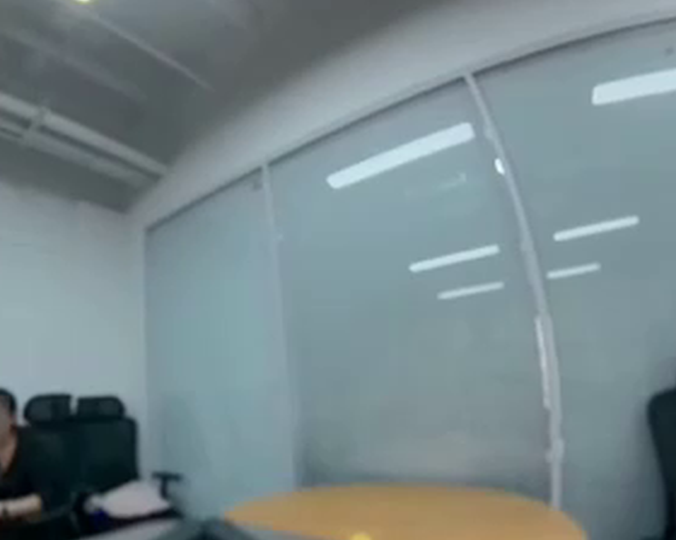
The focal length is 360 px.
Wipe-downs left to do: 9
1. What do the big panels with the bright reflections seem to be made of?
Glass
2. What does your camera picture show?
It shows an office-like room with a glass partition, a rounded table, dark chairs and a person partly in view at the left.
3. Given pixel (114, 382) and the table at pixel (440, 521), return the one farther from the camera.
Pixel (114, 382)
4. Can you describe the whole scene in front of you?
I'm looking at a room with a white wall and large glass panels that reflect several bright strips of light. A rounded, wood-coloured tabletop is at the bottom of the view. On the left, a person in dark clothing is partly visible near a black office chair, and part of another dark chair shows at the right edge.
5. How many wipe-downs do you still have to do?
9 wipe-downs
